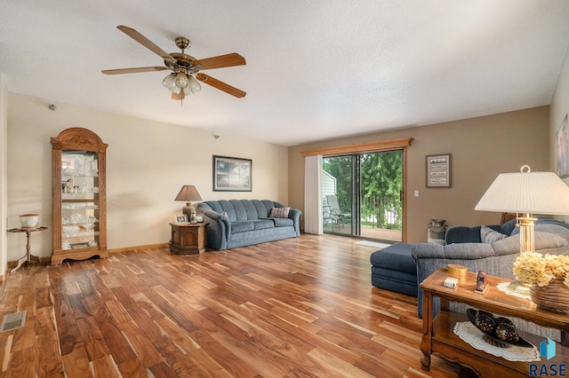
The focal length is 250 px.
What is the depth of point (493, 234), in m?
2.589
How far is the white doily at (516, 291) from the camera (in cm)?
149.3
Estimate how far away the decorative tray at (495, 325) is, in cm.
145.2
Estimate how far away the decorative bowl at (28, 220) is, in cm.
350.6
